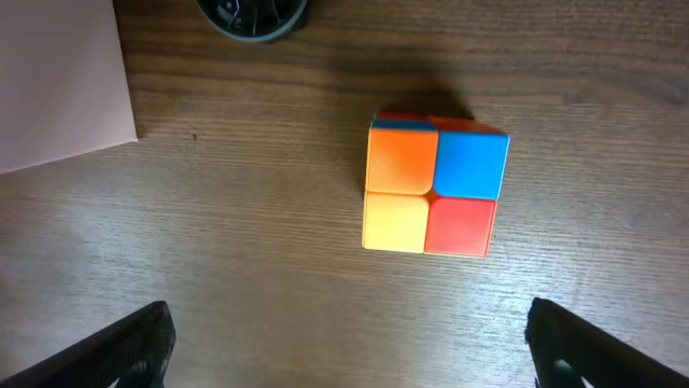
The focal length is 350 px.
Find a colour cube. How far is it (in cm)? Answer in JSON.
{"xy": [436, 155], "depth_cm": 12.8}
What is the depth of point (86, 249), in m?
0.220
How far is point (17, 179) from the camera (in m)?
0.211
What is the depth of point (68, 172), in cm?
20.5
